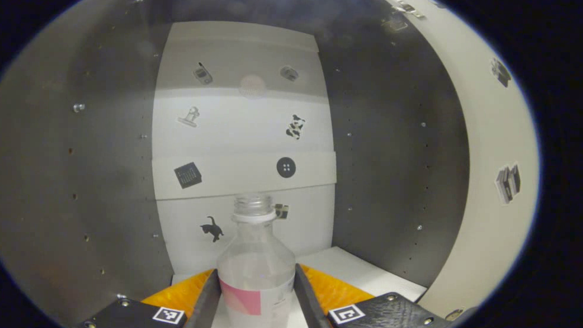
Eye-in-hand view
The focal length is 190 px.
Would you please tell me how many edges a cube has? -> 12 edges
Would you say the point at (270, 51) is behind the point at (195, 42), depth-wise, from the camera's view? -> yes
Is the white back panel located at (242, 135) in excess of 20 cm from the lens? -> yes
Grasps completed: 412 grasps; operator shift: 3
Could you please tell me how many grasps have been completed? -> 412 grasps
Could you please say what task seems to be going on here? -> Gripping a clear bottle
Depth of the point at (261, 201) from the viewer? -> Depth: 11.1 cm.
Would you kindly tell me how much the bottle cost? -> I can't tell its price from the photo.
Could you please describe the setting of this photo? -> It is an enclosed space with dark grey and white walls, some of which have small black-and-white pictures on them.
